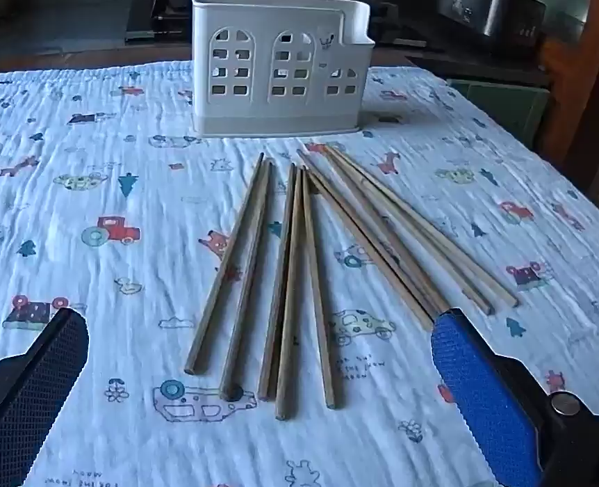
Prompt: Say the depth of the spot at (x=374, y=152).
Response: 45.0 centimeters.

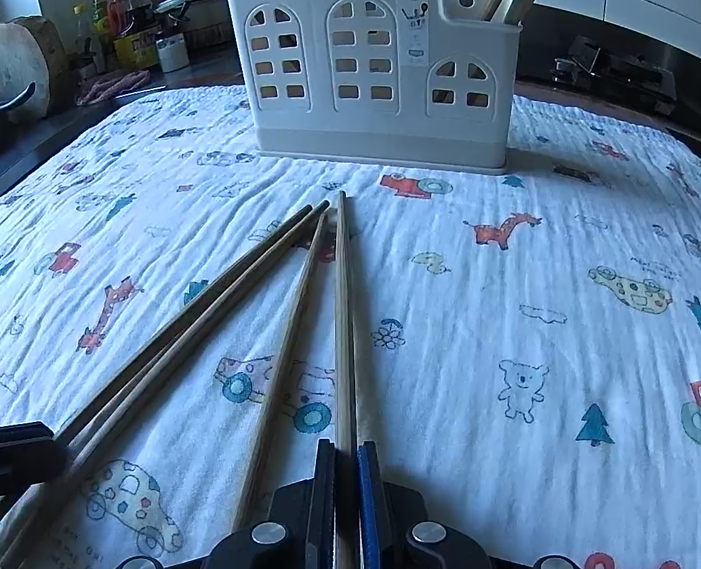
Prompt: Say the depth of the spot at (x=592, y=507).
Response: 10.5 centimeters.

